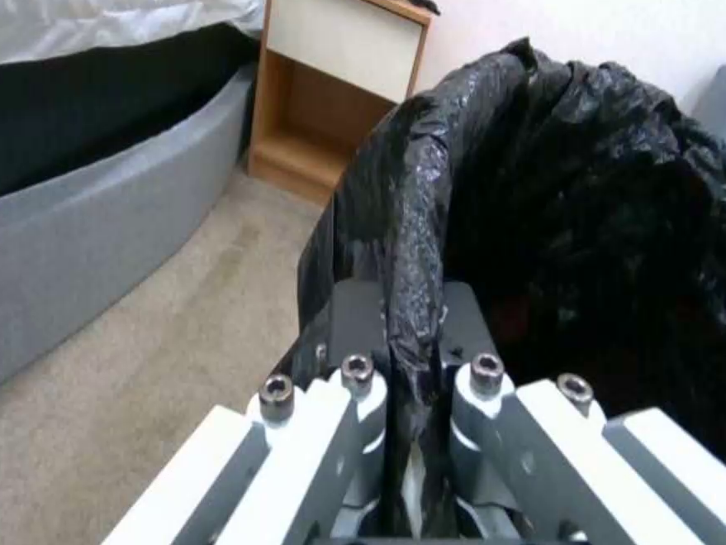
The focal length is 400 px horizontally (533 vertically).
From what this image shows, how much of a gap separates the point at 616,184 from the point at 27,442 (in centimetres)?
65.9

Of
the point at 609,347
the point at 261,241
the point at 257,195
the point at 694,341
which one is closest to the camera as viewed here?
the point at 694,341

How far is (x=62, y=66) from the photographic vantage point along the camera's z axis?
1.751ft

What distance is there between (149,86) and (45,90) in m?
0.21

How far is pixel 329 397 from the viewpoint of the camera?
76 mm

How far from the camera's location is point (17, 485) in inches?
18.41

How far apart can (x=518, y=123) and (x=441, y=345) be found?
4.22 inches

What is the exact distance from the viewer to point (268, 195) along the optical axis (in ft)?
3.65

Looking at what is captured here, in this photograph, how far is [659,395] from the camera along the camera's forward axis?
0.21 m

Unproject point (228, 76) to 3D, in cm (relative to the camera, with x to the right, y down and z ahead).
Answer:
(-33.9, -36.9, 100.6)

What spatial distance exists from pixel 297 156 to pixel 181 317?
22.78 inches

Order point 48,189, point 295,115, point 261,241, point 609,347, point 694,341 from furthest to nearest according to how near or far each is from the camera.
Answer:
point 295,115 > point 261,241 > point 48,189 > point 609,347 > point 694,341

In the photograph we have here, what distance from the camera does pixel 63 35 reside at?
482mm

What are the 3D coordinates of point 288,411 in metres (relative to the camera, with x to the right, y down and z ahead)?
(-0.015, 0.021, 0.080)

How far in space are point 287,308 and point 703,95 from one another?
130.0cm

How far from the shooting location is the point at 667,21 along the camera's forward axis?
1.15m

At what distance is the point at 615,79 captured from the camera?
0.17 meters

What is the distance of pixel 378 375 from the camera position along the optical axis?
0.278 feet

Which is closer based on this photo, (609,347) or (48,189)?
(609,347)

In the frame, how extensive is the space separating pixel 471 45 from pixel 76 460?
125.5cm

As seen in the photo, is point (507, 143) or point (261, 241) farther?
point (261, 241)

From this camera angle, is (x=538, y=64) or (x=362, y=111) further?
(x=362, y=111)

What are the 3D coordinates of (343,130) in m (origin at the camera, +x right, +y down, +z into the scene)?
(-0.069, -0.365, 1.383)
